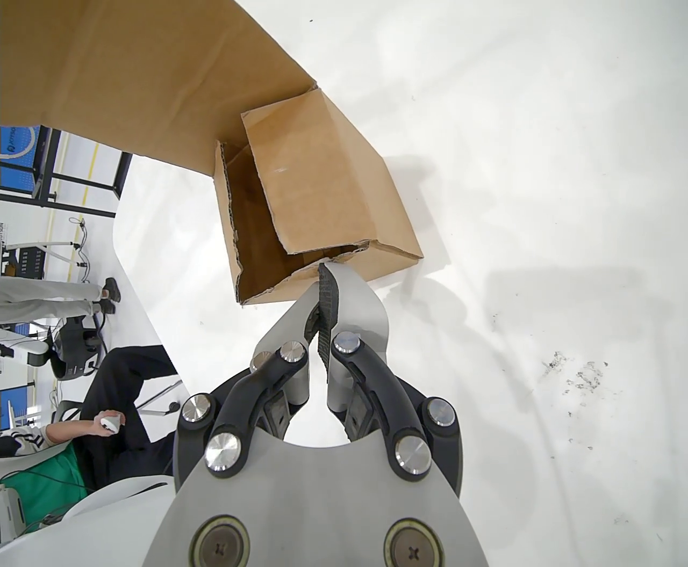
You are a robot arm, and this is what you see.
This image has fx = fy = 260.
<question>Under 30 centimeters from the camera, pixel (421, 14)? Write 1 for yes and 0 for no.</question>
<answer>1</answer>
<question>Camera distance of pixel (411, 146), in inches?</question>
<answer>6.6 inches, roughly.</answer>
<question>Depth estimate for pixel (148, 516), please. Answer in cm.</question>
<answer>Somewhere near 27.0 centimeters.</answer>
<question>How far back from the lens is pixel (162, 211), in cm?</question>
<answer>Its depth is about 35.7 centimeters.</answer>
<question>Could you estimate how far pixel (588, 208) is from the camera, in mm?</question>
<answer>Looks like 116 millimeters.</answer>
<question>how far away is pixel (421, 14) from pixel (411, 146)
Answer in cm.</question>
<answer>Looks like 9.4 centimeters.</answer>
